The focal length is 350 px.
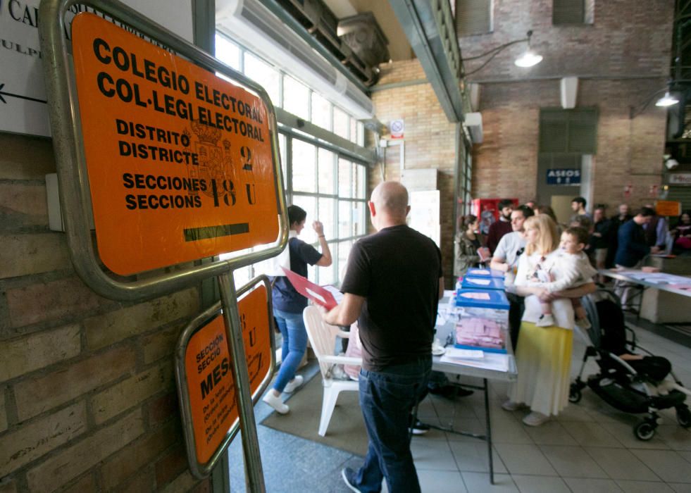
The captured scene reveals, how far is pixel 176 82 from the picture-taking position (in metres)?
0.65

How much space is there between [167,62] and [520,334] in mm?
3074

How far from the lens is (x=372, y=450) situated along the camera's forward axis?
2037mm

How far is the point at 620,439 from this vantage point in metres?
2.66

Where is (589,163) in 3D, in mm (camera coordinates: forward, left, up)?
(9492, -6606, 2262)

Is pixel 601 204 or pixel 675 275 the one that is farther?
pixel 601 204

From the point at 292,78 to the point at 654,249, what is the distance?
24.0 ft

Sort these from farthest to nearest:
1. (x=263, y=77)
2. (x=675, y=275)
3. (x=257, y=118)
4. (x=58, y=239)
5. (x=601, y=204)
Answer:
(x=601, y=204) > (x=675, y=275) > (x=263, y=77) > (x=257, y=118) > (x=58, y=239)

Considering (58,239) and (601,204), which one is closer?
(58,239)

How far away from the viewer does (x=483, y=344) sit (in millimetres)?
2309

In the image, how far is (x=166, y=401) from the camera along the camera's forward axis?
2.91 feet

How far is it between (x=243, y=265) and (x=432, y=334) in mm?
1251

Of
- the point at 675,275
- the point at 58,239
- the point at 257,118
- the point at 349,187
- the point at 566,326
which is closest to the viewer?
the point at 58,239

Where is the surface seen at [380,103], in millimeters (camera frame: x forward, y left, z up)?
(7578, -747, 3087)

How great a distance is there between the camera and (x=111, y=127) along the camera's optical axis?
0.53 metres

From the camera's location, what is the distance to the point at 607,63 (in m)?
8.96

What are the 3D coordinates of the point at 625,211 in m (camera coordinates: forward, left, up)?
(7.48, -5.98, 0.75)

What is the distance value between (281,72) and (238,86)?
4.44 meters

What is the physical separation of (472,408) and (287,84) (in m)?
4.60

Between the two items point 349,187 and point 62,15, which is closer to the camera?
point 62,15

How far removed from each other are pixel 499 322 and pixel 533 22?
9.97 metres

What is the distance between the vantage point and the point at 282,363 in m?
3.07

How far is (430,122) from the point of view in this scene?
7.24 m
